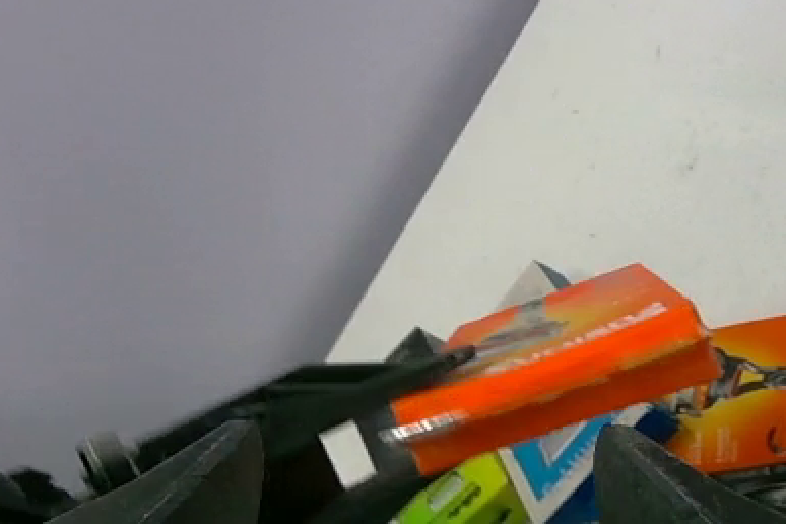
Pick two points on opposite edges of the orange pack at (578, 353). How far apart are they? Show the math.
Real size ≈ 9.6 cm
Endpoints: (392, 416), (695, 315)
Apparent size = √((695 - 392)² + (416 - 315)²) = 319 px
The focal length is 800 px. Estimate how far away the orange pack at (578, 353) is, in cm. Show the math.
Distance from the camera = focal length × real size / apparent size = 800 × 9.6 / 319 = 24.1 cm
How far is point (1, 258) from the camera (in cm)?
68.4
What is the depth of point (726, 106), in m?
0.628
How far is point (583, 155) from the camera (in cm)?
71.4
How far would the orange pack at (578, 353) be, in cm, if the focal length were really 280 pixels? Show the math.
Distance from the camera = focal length × real size / apparent size = 280 × 9.6 / 319 = 8.4 cm
